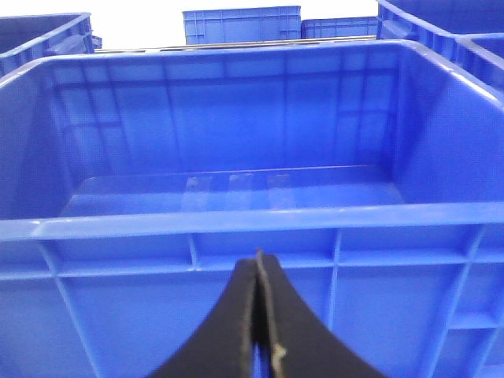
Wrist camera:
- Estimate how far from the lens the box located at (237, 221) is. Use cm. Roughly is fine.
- 17 cm
